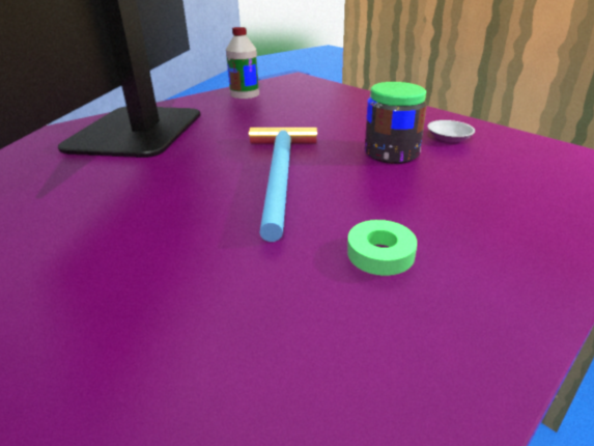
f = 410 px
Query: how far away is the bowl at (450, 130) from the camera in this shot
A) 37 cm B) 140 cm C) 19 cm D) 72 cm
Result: D) 72 cm
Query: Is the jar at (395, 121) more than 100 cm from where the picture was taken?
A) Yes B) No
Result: B) No
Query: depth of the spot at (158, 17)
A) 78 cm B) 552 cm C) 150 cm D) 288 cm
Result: A) 78 cm
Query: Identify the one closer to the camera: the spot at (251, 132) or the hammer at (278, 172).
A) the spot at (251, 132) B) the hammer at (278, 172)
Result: B) the hammer at (278, 172)
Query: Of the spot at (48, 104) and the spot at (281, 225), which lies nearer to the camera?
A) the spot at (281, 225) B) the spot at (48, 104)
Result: A) the spot at (281, 225)
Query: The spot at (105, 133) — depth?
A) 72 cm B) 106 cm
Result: A) 72 cm
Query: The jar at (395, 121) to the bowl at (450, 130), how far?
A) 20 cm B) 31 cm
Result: A) 20 cm
